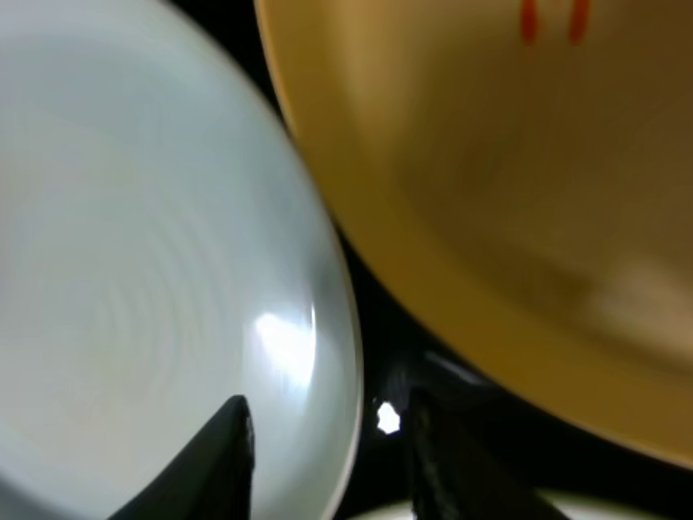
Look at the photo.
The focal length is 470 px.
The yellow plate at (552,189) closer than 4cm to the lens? No
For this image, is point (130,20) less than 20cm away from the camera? Yes
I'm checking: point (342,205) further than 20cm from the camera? No
